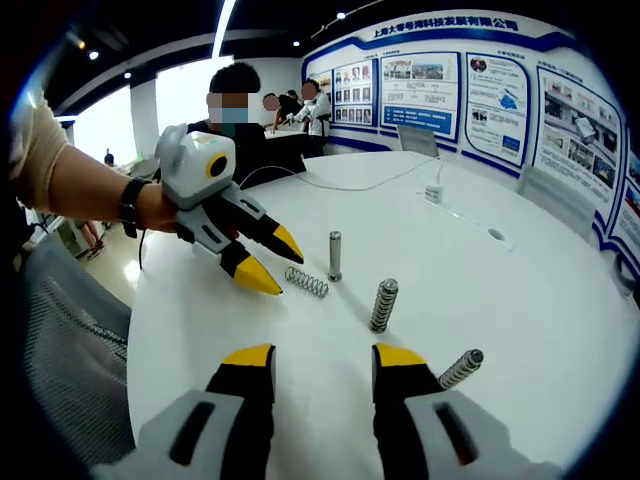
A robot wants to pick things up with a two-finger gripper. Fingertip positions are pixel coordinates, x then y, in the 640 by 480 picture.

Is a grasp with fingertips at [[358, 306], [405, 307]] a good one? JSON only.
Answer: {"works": true}

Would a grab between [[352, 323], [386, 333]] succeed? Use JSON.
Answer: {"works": false, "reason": "misses"}

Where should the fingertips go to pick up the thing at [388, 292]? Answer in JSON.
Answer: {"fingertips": [[363, 320], [400, 298]]}

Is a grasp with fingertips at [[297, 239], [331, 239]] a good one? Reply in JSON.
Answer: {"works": false, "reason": "misses"}

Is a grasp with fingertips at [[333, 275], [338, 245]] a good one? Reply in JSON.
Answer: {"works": true}

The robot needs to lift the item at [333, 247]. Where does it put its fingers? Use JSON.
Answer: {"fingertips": [[311, 261], [358, 256]]}

